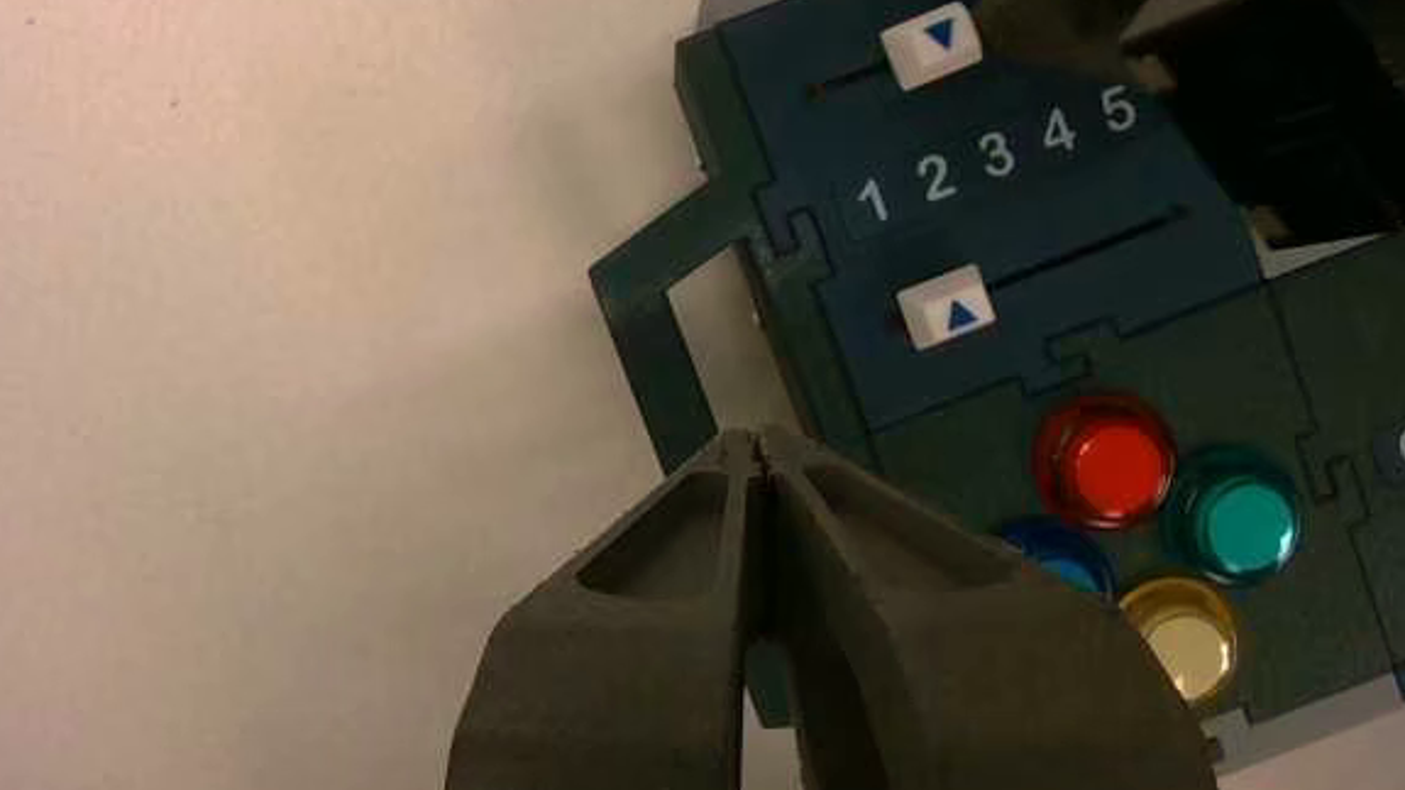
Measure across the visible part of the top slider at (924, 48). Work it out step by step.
True span ≈ 1.9 cm
Edges: (891, 62), (975, 29)
Span in pixels = √((975 − 891)² + (62 − 29)²) = 90 px
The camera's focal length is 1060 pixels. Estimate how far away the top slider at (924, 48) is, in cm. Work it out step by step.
Distance from the camera = focal length × true span / span in pixels = 1060 × 1.9 / 90 = 22.4 cm
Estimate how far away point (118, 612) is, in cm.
32.9
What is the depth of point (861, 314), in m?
0.242
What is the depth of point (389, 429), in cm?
32.7
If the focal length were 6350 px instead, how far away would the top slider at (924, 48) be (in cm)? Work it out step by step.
Distance from the camera = focal length × true span / span in pixels = 6350 × 1.9 / 90 = 134.1 cm
